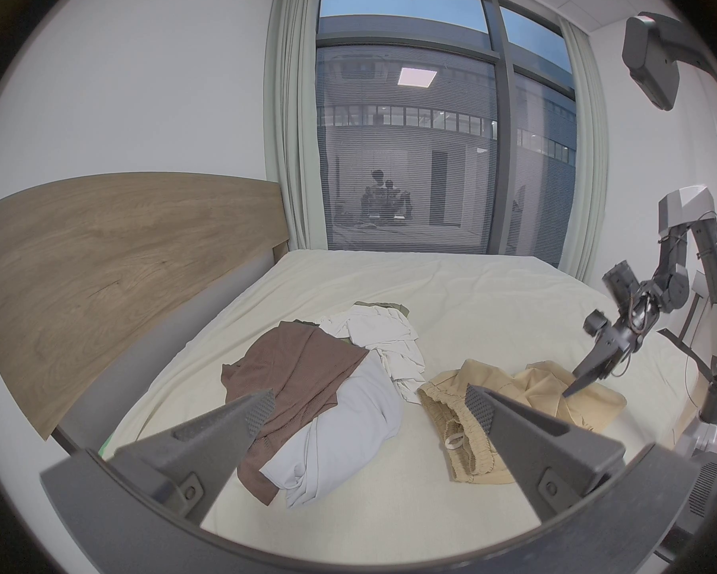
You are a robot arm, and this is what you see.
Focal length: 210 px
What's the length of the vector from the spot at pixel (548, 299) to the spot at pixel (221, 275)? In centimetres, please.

135.1cm

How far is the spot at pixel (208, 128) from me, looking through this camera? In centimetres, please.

60.6cm

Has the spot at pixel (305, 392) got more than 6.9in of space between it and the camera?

Yes

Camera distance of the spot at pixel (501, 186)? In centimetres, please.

125.0cm

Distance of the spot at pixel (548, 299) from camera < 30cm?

No

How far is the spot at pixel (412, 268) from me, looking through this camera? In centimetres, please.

103.2cm

